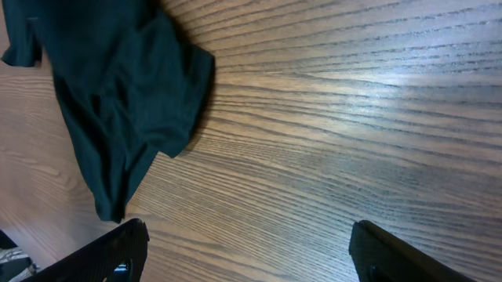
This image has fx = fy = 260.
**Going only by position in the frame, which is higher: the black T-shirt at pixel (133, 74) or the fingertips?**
the black T-shirt at pixel (133, 74)

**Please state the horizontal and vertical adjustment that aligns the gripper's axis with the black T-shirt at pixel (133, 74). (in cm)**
left 11.8 and up 2.6

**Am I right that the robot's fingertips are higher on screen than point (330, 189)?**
no

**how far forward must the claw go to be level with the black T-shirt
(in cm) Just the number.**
18.8

